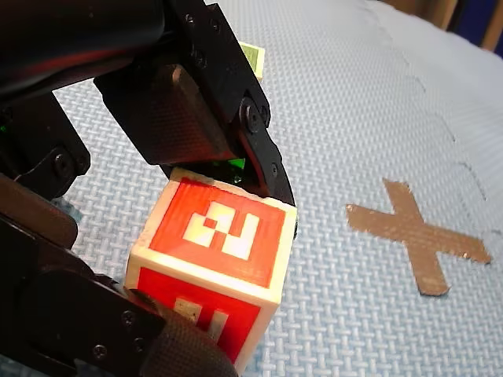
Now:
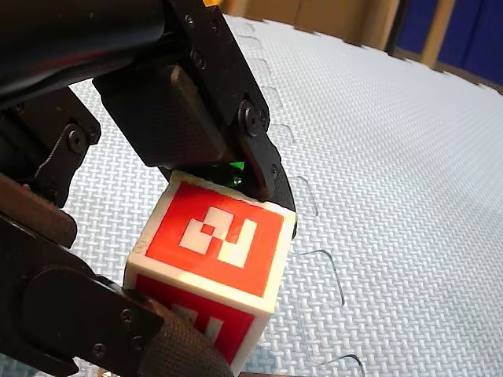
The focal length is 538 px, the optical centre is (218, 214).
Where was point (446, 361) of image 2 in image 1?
out of view
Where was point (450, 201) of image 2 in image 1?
out of view
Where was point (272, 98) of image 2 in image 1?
[396, 27]
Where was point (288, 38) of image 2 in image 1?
out of view
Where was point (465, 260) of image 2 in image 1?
out of view
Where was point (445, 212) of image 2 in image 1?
out of view
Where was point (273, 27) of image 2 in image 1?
out of view
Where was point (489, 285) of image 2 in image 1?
out of view
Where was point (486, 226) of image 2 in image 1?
out of view
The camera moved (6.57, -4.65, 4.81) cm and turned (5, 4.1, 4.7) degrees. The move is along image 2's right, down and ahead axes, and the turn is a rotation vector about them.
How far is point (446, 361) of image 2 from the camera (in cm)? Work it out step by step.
In image 1: out of view, so can't triangulate
Depth by eye ≈ 18.3 cm
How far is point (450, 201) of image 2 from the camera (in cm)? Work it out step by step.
In image 1: out of view, so can't triangulate
Depth by eye ≈ 28.4 cm
